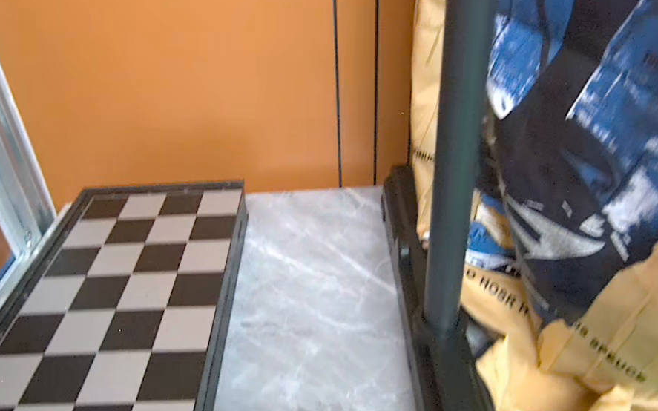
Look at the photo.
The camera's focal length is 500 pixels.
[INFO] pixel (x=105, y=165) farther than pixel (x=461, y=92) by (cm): 27.9
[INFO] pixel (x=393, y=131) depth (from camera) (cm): 51.2
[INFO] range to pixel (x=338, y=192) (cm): 51.7
